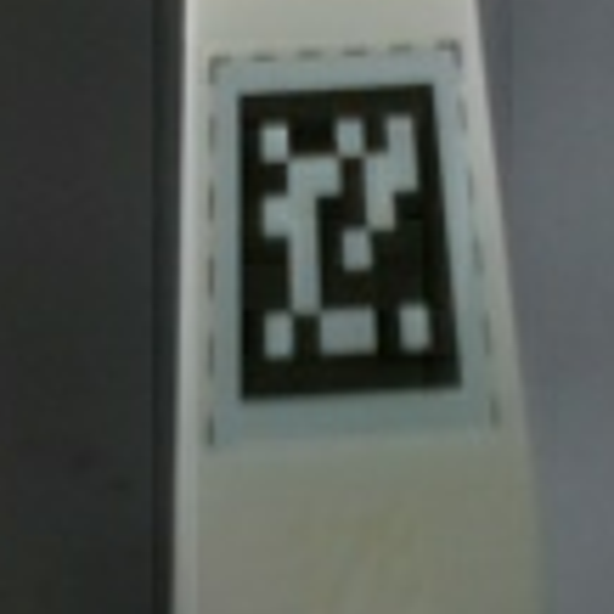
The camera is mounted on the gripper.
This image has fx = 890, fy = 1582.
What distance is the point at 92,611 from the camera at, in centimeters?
About 34.2 centimeters
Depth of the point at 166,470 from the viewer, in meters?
About 0.310 meters
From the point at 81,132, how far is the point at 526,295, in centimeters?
About 14.6 centimeters
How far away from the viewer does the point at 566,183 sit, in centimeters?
About 27.4 centimeters
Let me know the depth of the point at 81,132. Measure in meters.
About 0.245 meters
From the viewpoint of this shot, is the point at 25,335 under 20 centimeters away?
No
